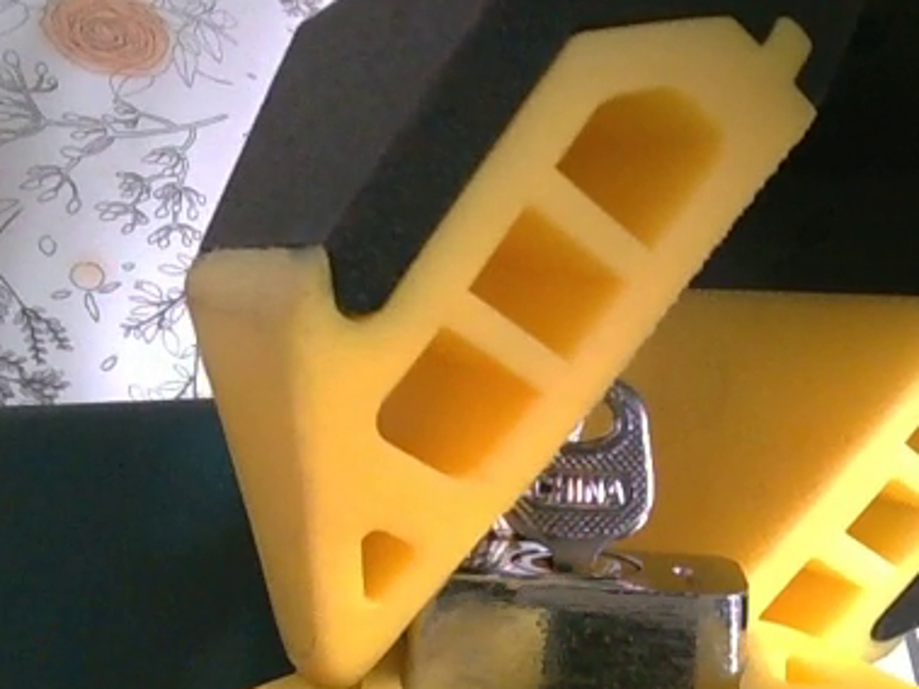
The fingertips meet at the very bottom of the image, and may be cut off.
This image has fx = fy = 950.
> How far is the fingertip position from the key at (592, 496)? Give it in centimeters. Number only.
2.1
